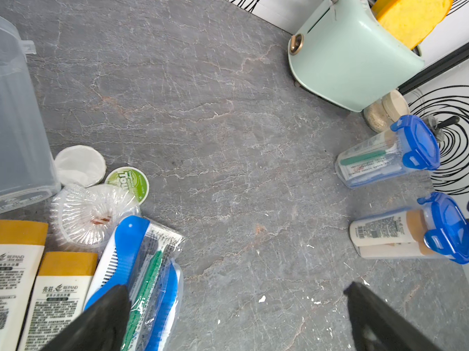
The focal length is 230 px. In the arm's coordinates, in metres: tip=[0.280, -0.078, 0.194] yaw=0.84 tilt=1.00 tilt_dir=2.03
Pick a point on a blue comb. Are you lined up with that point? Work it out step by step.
Blue comb: pixel (131, 229)
Going straight down, the gripper lands at: (150, 281)
Gap right in the picture ~ -0.025 m
Gap up in the picture ~ 0.044 m
Picture right, in the arm's axes = (cos(yaw), sin(yaw)) = (cos(0.84), sin(0.84)) = (0.667, 0.745)
Picture up, in the arm's axes = (-sin(yaw), cos(yaw)) = (-0.745, 0.667)
Move = gap right * picture right + gap up * picture up = -0.025 * (0.667, 0.745) + 0.044 * (-0.745, 0.667) = (-0.049, 0.011) m
New position = tip + move = (0.280, -0.078) + (-0.049, 0.011) = (0.231, -0.067) m
Length of the move = sqrt((-0.049)**2 + 0.011**2) = 0.050 m
Lined up (within 0.02 m)? 0.050 >= 0.02, so no
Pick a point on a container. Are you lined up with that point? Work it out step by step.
Container: pixel (399, 152)
Going straight down, the gripper lands at: (150, 281)
Gap right in the picture ~ 0.334 m
Gap up in the picture ~ 0.170 m
Picture right, in the arm's axes = (cos(yaw), sin(yaw)) = (cos(0.84), sin(0.84)) = (0.667, 0.745)
Picture up, in the arm's axes = (-sin(yaw), cos(yaw)) = (-0.745, 0.667)
Move = gap right * picture right + gap up * picture up = 0.334 * (0.667, 0.745) + 0.170 * (-0.745, 0.667) = (0.096, 0.362) m
New position = tip + move = (0.280, -0.078) + (0.096, 0.362) = (0.376, 0.284) m
Length of the move = sqrt(0.096**2 + 0.362**2) = 0.375 m
Lined up (within 0.02 m)? 0.375 >= 0.02, so no
